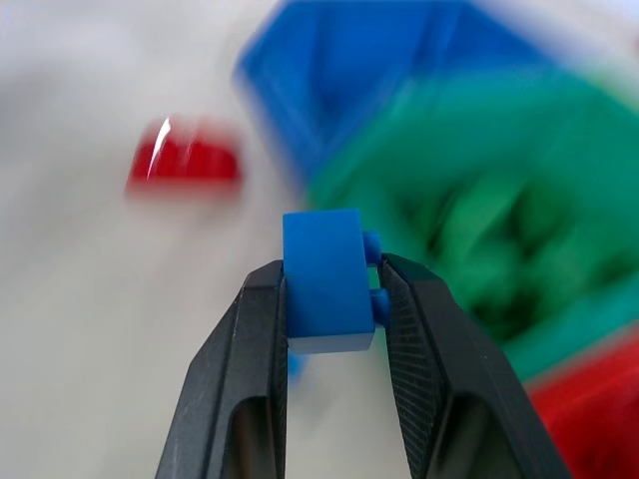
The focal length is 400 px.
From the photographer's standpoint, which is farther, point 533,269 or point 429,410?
point 533,269

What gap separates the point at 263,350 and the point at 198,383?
1.1 cm

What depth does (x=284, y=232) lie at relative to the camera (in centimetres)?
10.1

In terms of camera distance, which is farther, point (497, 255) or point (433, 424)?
point (497, 255)

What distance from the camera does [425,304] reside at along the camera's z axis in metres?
0.071

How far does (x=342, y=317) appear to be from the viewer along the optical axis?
8.7cm

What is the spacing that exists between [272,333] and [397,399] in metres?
0.033

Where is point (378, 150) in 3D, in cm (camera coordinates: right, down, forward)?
(2.7, -3.7, 16.4)

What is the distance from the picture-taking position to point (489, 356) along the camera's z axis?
61 mm

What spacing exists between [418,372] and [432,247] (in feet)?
0.419

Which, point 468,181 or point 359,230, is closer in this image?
point 359,230

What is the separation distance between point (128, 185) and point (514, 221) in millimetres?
213

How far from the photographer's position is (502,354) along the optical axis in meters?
0.062

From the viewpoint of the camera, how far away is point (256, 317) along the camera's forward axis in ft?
0.231

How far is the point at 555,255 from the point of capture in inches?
7.52

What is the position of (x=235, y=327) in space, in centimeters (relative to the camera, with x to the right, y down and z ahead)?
(-1.4, 1.6, 6.9)

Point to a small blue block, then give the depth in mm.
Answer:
(324, 293), 90 mm

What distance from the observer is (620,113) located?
0.675ft
